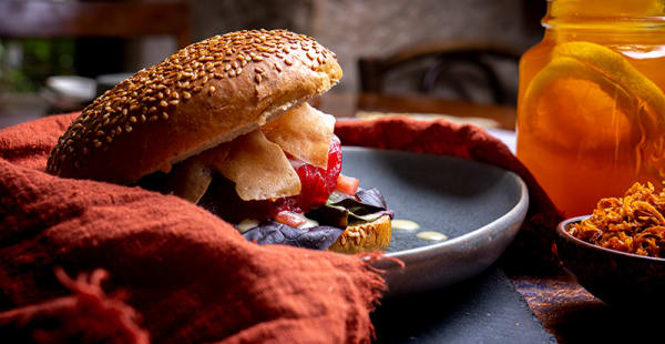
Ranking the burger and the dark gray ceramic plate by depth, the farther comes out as the dark gray ceramic plate.
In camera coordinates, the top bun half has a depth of 32cm.
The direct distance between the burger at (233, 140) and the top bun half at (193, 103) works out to 3cm.
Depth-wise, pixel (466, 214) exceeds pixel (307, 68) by 6cm.
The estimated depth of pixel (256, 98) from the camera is 32cm.
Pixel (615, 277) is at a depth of 29cm.
